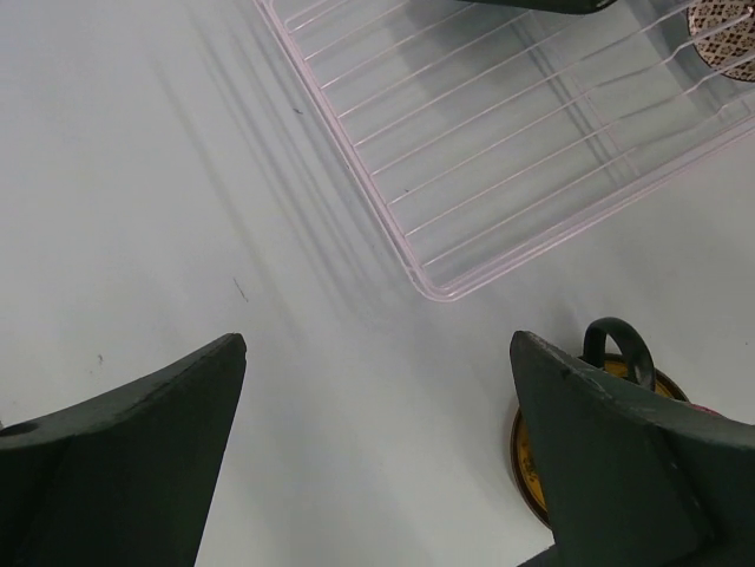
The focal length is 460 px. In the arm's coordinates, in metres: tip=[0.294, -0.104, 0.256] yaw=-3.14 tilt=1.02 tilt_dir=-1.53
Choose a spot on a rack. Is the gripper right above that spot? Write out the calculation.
Rack: pixel (493, 129)
Going straight down, the gripper lands at: (399, 346)
Offset right in the picture ≈ 0.086 m
Offset up in the picture ≈ 0.189 m
Picture right, in the arm's axes = (cos(yaw), sin(yaw)) = (cos(-3.14), sin(-3.14)) = (-1.000, -0.002)
Picture up, in the arm's axes = (-sin(yaw), cos(yaw)) = (0.002, -1.000)
Move = offset right · picture right + offset up · picture up = 0.086 · (-1.000, -0.002) + 0.189 · (0.002, -1.000) = (-0.086, -0.189) m
Goal = tip + move = (0.294, -0.104) + (-0.086, -0.189) = (0.208, -0.293) m
Length of the move = √((-0.086)² + (-0.189)²) = 0.208 m
Lined up (within 0.02 m)? 0.208 ≥ 0.02, so no
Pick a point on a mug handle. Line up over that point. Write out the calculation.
Mug handle: pixel (635, 353)
Going straight down, the gripper lands at: (399, 346)
Offset right in the picture ≈ 0.151 m
Offset up in the picture ≈ -0.006 m
Picture right, in the arm's axes = (cos(yaw), sin(yaw)) = (cos(-3.14), sin(-3.14)) = (-1.000, -0.002)
Picture up, in the arm's axes = (-sin(yaw), cos(yaw)) = (0.002, -1.000)
Move = offset right · picture right + offset up · picture up = 0.151 · (-1.000, -0.002) + (-0.006) · (0.002, -1.000) = (-0.151, 0.006) m
Goal = tip + move = (0.294, -0.104) + (-0.151, 0.006) = (0.143, -0.098) m
Length of the move = √((-0.151)² + 0.006²) = 0.151 m
Lined up before the move (within 0.02 m)? 0.151 ≥ 0.02, so no
